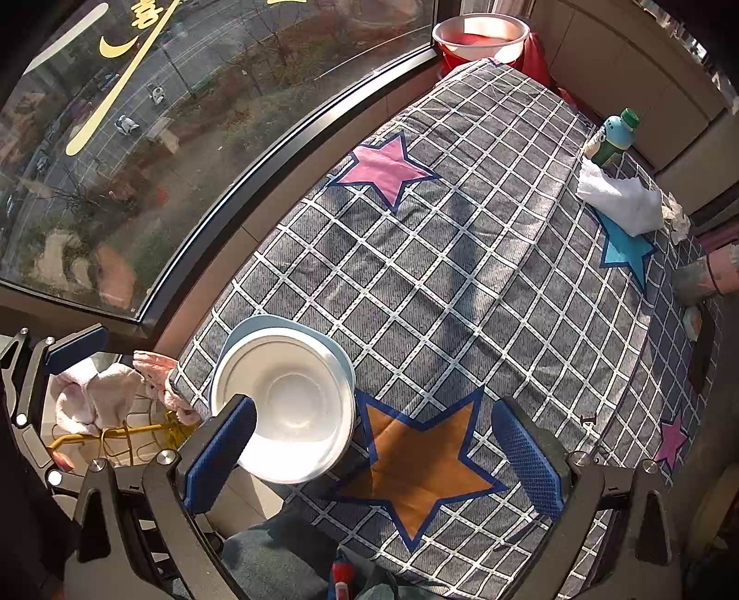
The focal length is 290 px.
Q: Can you tell me which is farther away, the point at x=194, y=253 or the point at x=586, y=298?
A: the point at x=194, y=253
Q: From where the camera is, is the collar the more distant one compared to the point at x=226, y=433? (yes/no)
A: collar not found
Q: For this image, determine the depth of the white bowl.
A: roughly 23.9cm
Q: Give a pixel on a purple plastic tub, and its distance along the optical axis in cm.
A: not in the image
Q: Report the depth value at the point at x=478, y=384.
A: roughly 25.5cm
